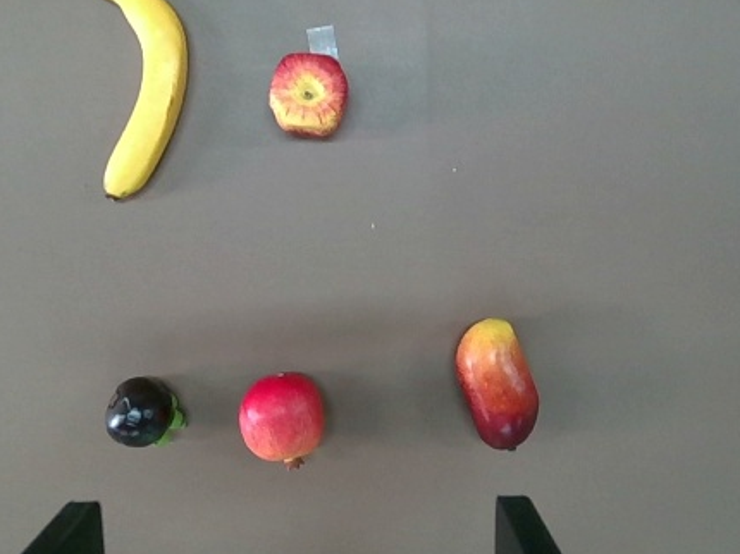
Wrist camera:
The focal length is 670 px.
The remaining forward travel before the fingers are even with the apple near (308,95) is 15.3 inches.
Looking through the wrist camera, the vertical separation between the gripper's forward line and the apple near (308,95) is 6.4 inches up.
